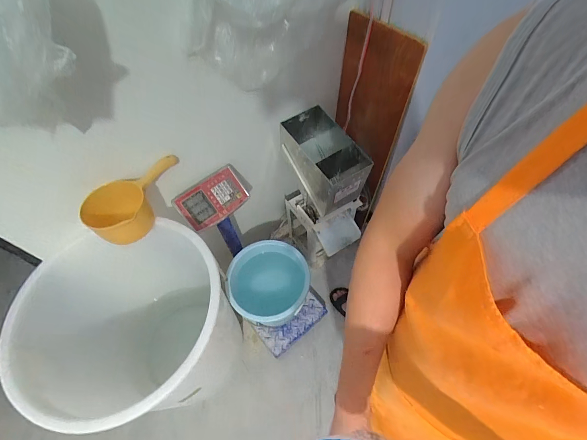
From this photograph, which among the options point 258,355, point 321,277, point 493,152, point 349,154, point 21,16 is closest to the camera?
point 493,152

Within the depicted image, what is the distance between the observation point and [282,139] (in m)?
1.243

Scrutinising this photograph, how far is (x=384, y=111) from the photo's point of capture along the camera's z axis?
1178 millimetres

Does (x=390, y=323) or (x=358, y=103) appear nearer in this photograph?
(x=390, y=323)

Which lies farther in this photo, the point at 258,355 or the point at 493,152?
the point at 258,355

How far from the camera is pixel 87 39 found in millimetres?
681

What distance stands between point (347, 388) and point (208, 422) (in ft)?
3.697

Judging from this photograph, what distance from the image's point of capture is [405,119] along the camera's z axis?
1.156 metres

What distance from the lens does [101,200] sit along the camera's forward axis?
2.941ft

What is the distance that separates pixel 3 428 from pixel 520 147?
205.4cm

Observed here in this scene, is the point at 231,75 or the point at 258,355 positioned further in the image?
the point at 258,355

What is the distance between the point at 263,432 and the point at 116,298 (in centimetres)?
83.6

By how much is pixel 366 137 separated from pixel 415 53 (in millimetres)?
336

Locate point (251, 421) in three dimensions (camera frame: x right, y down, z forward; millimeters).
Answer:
(-183, 871, 1304)

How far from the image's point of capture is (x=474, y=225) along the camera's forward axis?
246 mm

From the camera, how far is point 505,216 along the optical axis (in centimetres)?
22.5

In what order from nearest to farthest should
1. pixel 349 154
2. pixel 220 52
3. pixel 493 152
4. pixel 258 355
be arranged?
pixel 493 152, pixel 220 52, pixel 349 154, pixel 258 355

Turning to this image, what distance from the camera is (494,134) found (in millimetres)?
235

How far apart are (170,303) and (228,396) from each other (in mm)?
472

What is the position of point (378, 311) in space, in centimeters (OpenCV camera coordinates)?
(12.0, 12.9, 42.5)

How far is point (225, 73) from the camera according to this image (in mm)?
891

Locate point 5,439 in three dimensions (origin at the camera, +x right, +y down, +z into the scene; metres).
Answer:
(-1.219, 0.929, 1.276)

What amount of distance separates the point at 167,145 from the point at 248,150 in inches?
13.64
